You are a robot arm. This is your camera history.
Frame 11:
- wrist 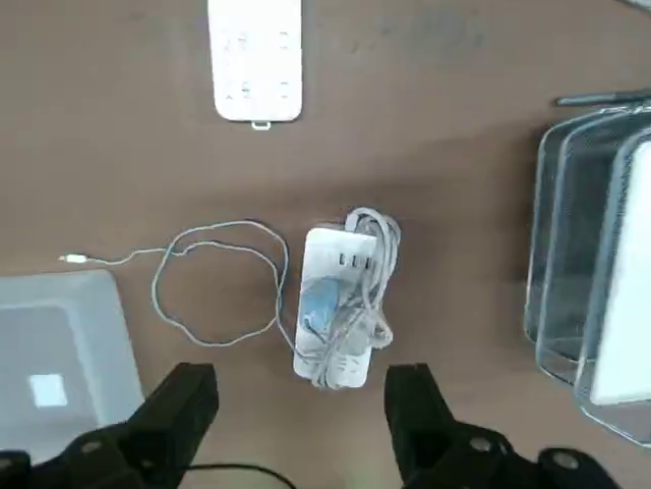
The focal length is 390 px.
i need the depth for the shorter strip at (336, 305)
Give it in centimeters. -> 40.9
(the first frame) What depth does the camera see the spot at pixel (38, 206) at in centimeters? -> 40.4
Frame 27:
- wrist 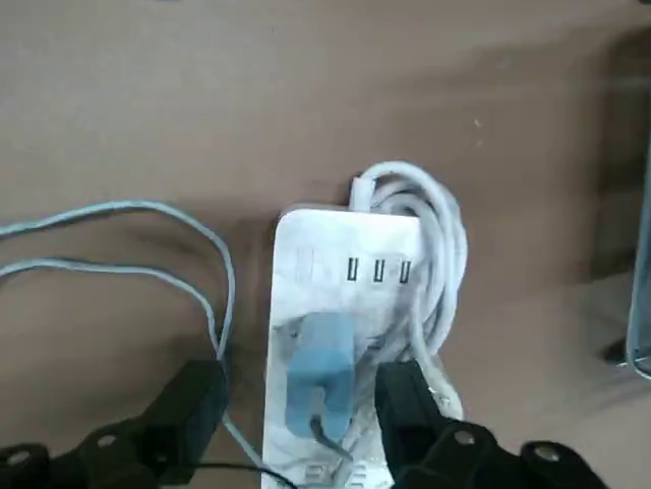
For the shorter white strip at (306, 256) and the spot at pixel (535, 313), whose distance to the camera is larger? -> spot at pixel (535, 313)
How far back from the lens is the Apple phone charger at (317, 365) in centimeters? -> 16.1
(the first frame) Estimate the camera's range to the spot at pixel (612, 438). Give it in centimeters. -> 56.6
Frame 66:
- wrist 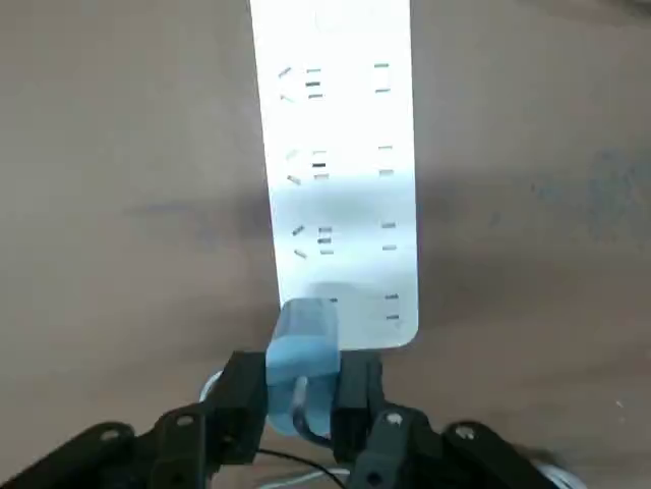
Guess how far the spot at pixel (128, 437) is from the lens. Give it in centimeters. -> 9.3
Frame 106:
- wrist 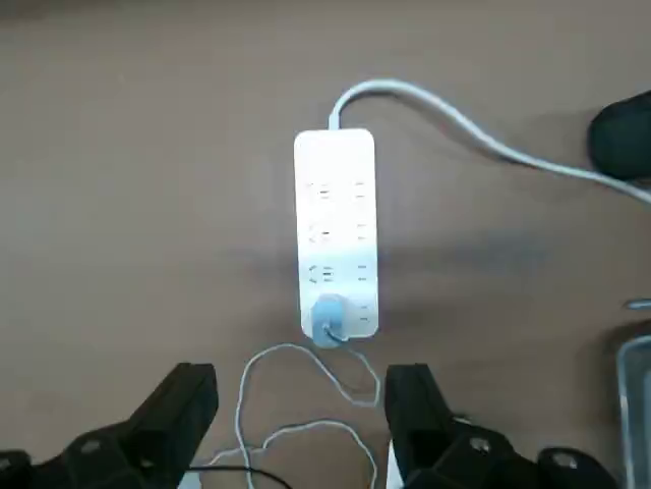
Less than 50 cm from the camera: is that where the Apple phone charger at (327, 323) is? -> Yep.
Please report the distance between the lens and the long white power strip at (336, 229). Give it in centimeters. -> 41.3
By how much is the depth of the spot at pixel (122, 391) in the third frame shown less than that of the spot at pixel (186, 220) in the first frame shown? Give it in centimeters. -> 15.1
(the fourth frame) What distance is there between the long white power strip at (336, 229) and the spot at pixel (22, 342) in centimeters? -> 38.6
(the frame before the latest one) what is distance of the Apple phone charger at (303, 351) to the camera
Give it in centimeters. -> 13.3
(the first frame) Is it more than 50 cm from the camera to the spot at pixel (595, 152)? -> Nope.
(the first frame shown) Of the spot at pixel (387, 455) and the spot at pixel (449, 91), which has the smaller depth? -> spot at pixel (449, 91)
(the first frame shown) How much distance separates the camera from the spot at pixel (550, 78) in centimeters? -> 40.4
